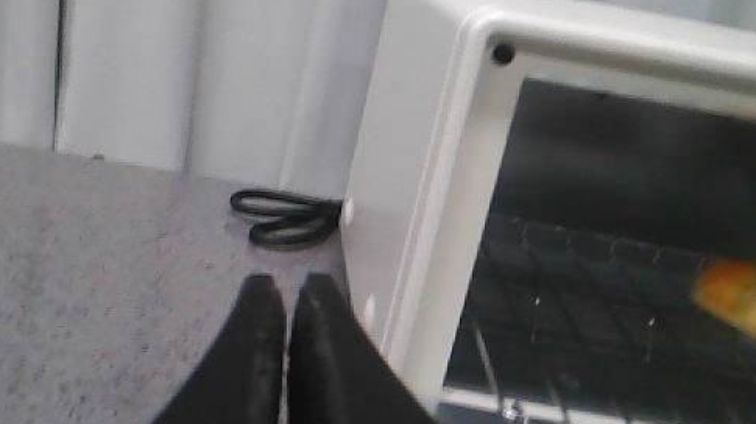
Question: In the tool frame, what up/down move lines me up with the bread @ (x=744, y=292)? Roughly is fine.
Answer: It's 5 inches down.

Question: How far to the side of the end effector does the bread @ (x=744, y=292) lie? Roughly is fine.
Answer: Maybe 8 inches to the right.

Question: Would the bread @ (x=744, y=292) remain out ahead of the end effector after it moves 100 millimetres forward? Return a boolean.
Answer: True

